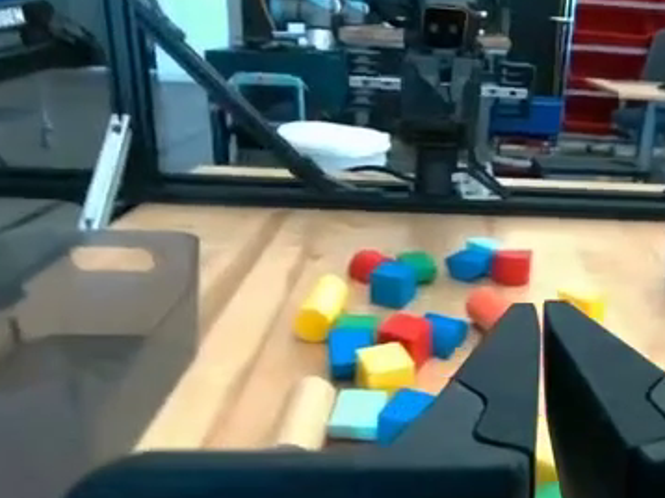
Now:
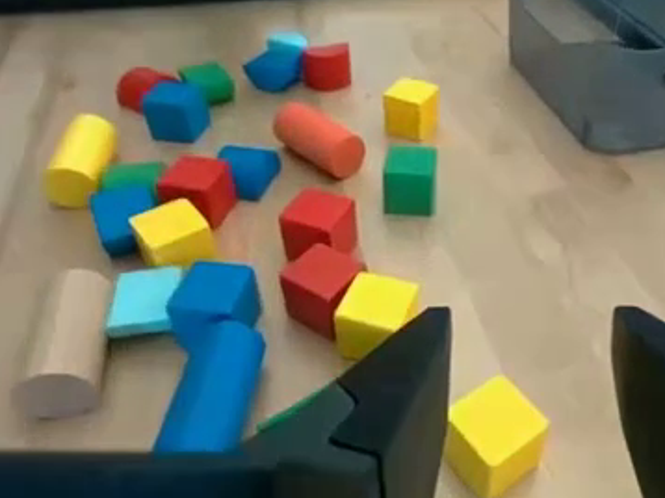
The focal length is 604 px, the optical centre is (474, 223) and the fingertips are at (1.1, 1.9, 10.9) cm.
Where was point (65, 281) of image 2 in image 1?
[307, 383]
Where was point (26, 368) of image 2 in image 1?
[272, 442]
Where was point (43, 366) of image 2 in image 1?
[283, 440]
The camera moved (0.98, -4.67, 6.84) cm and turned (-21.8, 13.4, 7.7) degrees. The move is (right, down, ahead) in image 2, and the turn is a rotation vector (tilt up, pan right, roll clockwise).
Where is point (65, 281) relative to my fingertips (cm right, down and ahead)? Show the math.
Match in image 1: (307, 383)
Lens distortion: small
Corrected for the turn = (307, 383) rotated by (21.8, -13.4, -7.7) degrees = (159, 185)
Shift in y = 185 − 281 = -96 px
Pixels from centre = 185 − 223 = -38 px
Depth = (focal length × move down − pixels from centre × move ahead) ÷ shift = (604 × (-4.67) − (-38) × 6.84) ÷ (-96) = (-2820.68 − (-259.92)) ÷ (-96) = -2560.76 ÷ (-96) = 26.7 cm
Right of the camera ≈ -18.3 cm
Down from the camera ≈ 2.6 cm
From the fingertips = (right, down, depth) − fingertips = (-18.3, 2.6, 26.7) − (1.1, 1.9, 10.9) = (-19.4, 0.7, 15.8) cm
Between the fingers? no
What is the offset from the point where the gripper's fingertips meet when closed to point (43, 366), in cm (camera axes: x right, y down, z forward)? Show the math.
Match in image 1: (283, 440)
Lens distortion: small
Corrected for the turn = (283, 440) rotated by (21.8, -13.4, -7.7) degrees = (149, 244)
Shift in y = 244 − 366 = -122 px
Pixels from centre = 244 − 223 = 21 px
Depth = (focal length × move down − pixels from centre × move ahead) ÷ shift = (604 × (-4.67) − 21 × 6.84) ÷ (-122) = (-2820.68 − 143.64) ÷ (-122) = -2964.32 ÷ (-122) = 24.3 cm
Right of the camera ≈ -17.6 cm
Down from the camera ≈ 5.9 cm
From the fingertips = (right, down, depth) − fingertips = (-17.6, 5.9, 24.3) − (1.1, 1.9, 10.9) = (-18.7, 4.0, 13.4) cm
Between the fingers? no
